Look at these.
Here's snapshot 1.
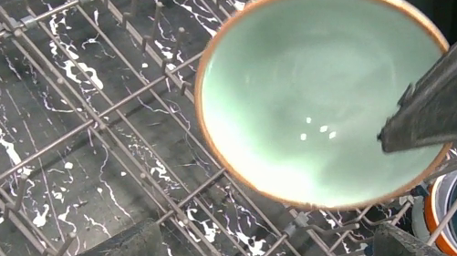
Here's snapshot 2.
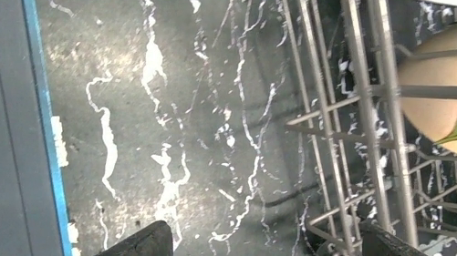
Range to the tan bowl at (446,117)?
Roughly 29.4cm
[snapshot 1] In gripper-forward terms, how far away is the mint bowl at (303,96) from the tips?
Roughly 7.4cm
